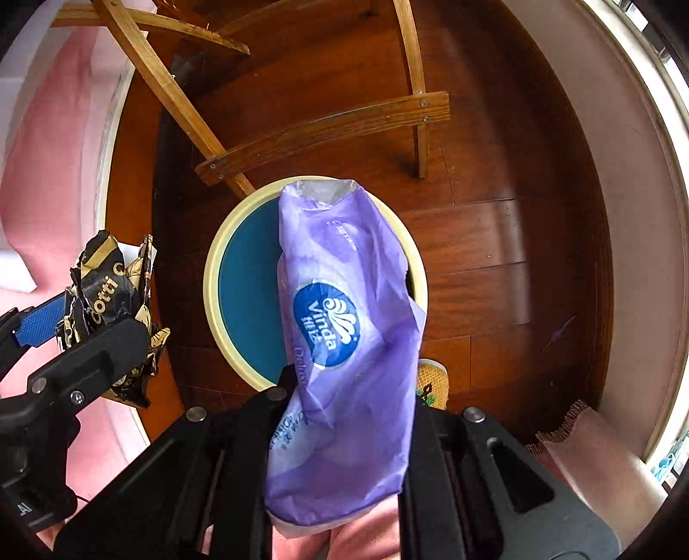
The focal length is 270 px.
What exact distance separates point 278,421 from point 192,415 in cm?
2.7

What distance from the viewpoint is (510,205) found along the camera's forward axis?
1.460ft

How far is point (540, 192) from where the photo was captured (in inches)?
16.64

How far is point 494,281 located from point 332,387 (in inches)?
19.78

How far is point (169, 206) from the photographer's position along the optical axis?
66.2 centimetres

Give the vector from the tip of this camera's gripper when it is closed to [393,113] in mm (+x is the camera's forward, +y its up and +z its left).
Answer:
(178, 251, -75)

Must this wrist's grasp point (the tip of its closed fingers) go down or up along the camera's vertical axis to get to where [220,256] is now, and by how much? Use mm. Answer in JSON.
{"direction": "up", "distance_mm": 54}

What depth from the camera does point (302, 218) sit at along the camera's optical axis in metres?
0.092

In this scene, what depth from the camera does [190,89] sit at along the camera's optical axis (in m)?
0.654

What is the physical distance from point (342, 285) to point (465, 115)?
584 millimetres

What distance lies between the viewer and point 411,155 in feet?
1.619

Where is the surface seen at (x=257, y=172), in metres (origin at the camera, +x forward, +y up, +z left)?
(0.574, 0.234, 0.188)

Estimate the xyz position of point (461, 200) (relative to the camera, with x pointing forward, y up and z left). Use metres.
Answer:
(0.473, 0.144, -0.248)

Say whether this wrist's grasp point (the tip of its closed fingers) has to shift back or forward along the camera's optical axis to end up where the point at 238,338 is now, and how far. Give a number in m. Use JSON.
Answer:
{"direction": "forward", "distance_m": 0.168}

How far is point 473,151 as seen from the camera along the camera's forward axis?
0.459 metres

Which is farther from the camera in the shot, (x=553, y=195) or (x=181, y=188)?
(x=181, y=188)

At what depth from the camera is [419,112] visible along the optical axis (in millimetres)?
306

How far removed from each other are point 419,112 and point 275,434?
1.265 feet

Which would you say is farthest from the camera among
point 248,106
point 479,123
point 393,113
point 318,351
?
point 248,106

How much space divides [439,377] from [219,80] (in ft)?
3.343

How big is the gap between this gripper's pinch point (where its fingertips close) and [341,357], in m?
0.056

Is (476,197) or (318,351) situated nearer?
(318,351)

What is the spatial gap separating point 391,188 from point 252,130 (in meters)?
0.397

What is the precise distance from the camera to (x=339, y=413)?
0.225 ft

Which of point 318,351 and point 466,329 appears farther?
point 466,329

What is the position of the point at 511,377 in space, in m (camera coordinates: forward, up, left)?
(0.453, -0.232, -0.384)

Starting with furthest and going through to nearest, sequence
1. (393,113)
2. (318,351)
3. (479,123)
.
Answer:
(479,123)
(393,113)
(318,351)
